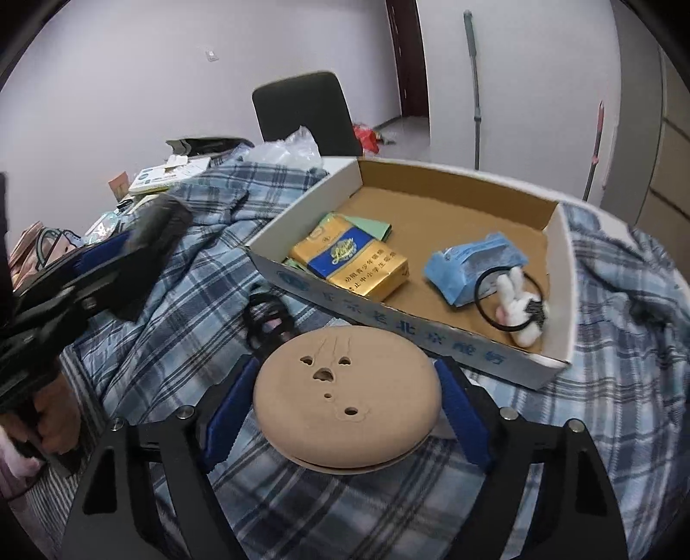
Based on this photo, what's the distance between the cardboard box at (390, 321) and the tan round disc at (347, 394)?
A) 0.7 in
B) 1.8 in
C) 2.9 in
D) 1.1 in
C

What's the distance from my viewpoint to the tan round disc at (347, 394)?
A) 3.7 in
B) 7.5 in
C) 1.8 in
A

How far away from the viewer does the cardboard box at (390, 321) sit?
A) 10.5 in
B) 17.8 in
C) 6.2 in
C

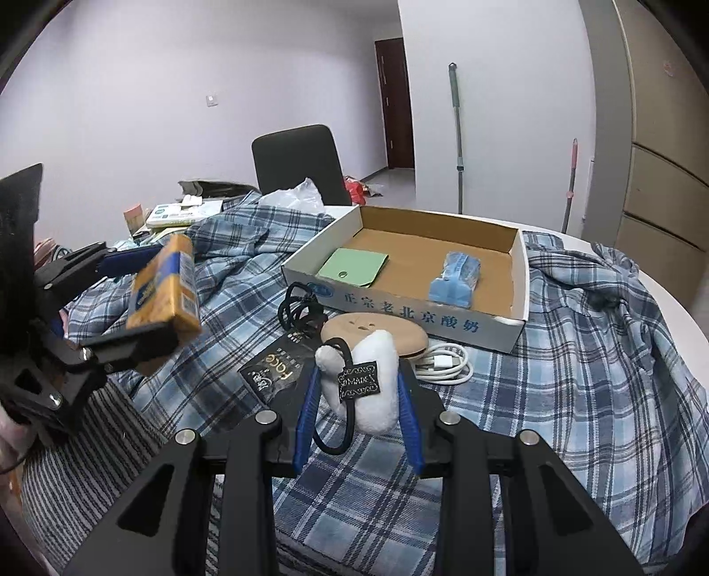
Based on this photo, what's the distance between the black packet at (275, 377) and the black chair at (297, 160)?
A) 28.0 in
B) 40.6 in
B

What's the distance from my viewpoint to the small white plush toy at (377, 399)?
A) 3.9 in
B) 14.9 in
C) 7.6 in
A

How far away from the viewer does the black chair at (297, 160) sit?
A) 39.3 in
B) 137.6 in
C) 73.6 in
D) 21.0 in
A

